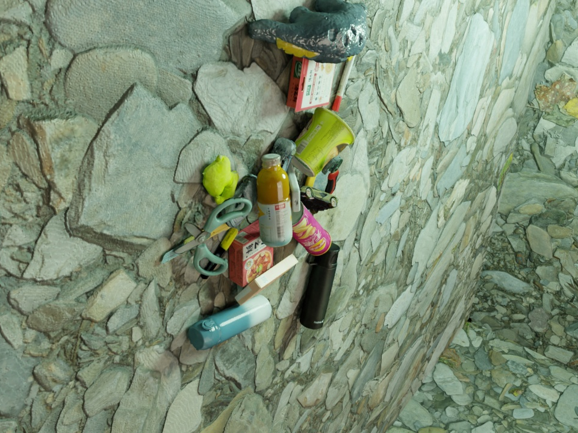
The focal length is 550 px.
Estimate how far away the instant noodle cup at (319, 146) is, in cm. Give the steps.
Edges: (294, 166), (342, 119)
Real span across the line of sight ≈ 14.6 cm
Apparent span = √((342 - 294)² + (166 - 119)²) = 67 px
Depth = focal length · real span / apparent span = 550 · 14.6 / 67 = 119.9 cm
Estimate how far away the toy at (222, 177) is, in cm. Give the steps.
Edges: (210, 163), (231, 198)
Real span across the line of sight ≈ 7.6 cm
Apparent span = √((231 - 210)² + (198 - 163)²) = 41 px
Depth = focal length · real span / apparent span = 550 · 7.6 / 41 = 102.0 cm
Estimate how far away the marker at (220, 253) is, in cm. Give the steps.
Edges: (235, 227), (204, 279)
Real span across the line of sight ≈ 12.3 cm
Apparent span = √((235 - 204)² + (279 - 227)²) = 61 px
Depth = focal length · real span / apparent span = 550 · 12.3 / 61 = 110.9 cm
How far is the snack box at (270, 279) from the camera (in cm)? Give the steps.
Edges: (236, 301), (295, 256)
Real span across the line of sight ≈ 16.8 cm
Apparent span = √((295 - 236)² + (301 - 256)²) = 74 px
Depth = focal length · real span / apparent span = 550 · 16.8 / 74 = 124.9 cm
